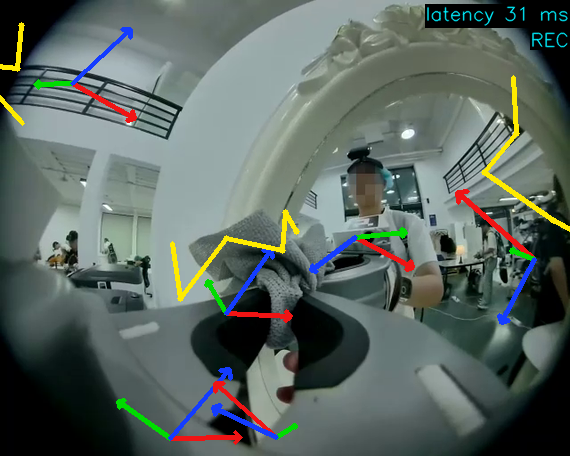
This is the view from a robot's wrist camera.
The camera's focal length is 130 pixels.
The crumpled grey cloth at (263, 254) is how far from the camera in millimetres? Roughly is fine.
Its depth is about 98 millimetres.
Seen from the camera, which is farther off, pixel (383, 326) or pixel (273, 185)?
It would be pixel (273, 185).
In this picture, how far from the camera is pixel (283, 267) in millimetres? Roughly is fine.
95 millimetres, roughly.
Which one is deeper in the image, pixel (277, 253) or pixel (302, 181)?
Pixel (302, 181), it's more distant.
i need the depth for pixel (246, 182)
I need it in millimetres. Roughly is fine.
It's about 111 millimetres away.
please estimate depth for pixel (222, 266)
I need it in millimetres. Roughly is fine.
Roughly 105 millimetres from the viewpoint.
